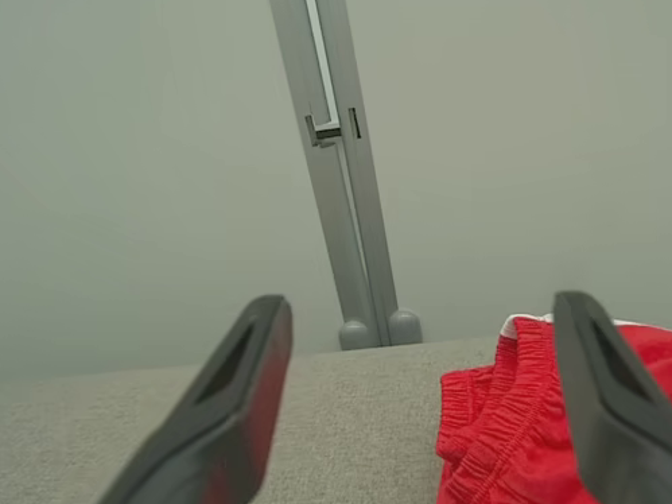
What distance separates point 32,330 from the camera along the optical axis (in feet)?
2.77

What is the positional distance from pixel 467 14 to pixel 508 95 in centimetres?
8.9

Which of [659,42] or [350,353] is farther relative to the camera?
[659,42]

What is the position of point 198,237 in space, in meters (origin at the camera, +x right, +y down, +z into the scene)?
(-0.151, -0.017, 0.766)

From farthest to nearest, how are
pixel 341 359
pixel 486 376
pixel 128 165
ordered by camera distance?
pixel 128 165 > pixel 341 359 > pixel 486 376

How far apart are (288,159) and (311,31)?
0.438 feet

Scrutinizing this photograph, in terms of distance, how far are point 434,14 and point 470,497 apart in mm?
493

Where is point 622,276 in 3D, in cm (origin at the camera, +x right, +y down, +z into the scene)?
(32.7, 2.8, 72.0)

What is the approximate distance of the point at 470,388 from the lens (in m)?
0.34

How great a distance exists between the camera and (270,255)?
2.506ft

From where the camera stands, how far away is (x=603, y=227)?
699 mm

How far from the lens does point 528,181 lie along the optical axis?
2.269ft

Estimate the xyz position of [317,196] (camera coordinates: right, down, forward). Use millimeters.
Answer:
(-17, -61, 726)

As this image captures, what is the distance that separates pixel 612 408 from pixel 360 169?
2.088 ft

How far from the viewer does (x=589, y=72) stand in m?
0.64

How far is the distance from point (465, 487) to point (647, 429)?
22.4cm

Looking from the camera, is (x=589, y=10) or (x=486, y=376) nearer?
(x=486, y=376)

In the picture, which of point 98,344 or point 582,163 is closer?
point 582,163

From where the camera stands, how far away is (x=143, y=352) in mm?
839

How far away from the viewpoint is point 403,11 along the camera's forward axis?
642mm

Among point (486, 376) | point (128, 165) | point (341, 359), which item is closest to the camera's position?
point (486, 376)

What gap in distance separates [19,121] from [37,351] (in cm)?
28.9

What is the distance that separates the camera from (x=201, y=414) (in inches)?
3.33
